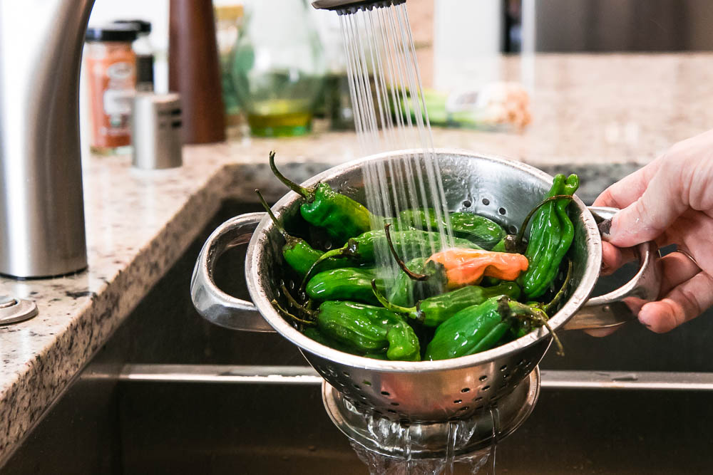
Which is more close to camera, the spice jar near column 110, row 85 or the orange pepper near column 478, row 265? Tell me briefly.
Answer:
Pretty sure it's the orange pepper.
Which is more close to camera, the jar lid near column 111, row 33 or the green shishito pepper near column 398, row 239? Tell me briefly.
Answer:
Pretty sure it's the green shishito pepper.
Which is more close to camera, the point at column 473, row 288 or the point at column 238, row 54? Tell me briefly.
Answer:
Pretty sure it's the point at column 473, row 288.
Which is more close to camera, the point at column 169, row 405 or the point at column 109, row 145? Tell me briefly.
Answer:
Pretty sure it's the point at column 169, row 405.
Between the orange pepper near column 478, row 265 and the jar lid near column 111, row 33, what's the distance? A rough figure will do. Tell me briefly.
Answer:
Somewhere around 525 mm.
